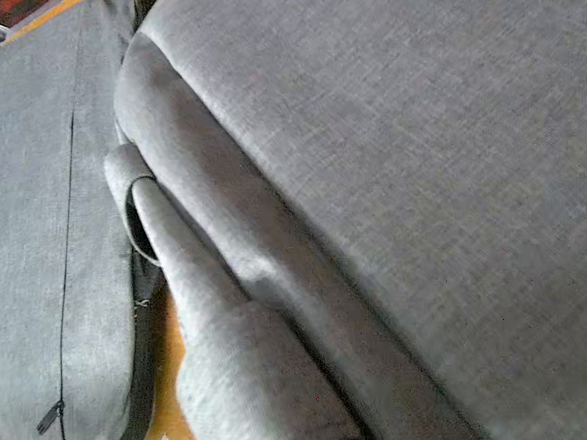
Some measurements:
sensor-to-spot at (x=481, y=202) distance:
9.8 centimeters
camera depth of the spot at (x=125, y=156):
16.0 centimeters
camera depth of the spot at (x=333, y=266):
11.0 centimeters
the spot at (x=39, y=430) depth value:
38.1 centimeters
